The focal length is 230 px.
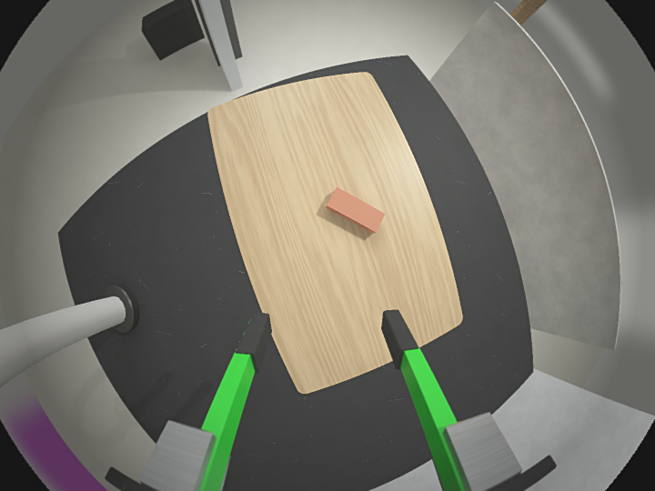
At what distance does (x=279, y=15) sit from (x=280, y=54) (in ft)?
2.098

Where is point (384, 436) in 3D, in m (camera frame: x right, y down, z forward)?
(0.118, 0.397, 0.352)

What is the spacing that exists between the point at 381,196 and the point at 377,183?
0.024 metres

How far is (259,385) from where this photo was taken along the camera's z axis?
0.331 metres

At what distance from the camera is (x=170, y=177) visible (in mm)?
327

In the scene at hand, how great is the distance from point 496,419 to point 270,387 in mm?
583

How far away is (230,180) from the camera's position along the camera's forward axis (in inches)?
13.35

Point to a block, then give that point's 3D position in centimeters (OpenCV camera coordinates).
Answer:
(355, 210), at (4.2, -5.3, 34.2)

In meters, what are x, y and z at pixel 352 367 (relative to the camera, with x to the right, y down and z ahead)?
(0.042, 0.206, 0.350)

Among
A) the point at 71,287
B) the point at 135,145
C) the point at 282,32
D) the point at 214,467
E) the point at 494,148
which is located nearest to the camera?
the point at 214,467

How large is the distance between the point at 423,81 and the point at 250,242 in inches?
19.62

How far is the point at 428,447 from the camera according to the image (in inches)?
14.29

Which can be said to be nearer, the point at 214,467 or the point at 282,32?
the point at 214,467

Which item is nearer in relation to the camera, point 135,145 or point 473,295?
point 473,295

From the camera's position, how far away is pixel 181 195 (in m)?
0.329

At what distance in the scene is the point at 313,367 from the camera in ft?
1.122

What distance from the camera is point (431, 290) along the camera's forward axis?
37.2 centimetres

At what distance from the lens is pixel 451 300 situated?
37.7 centimetres
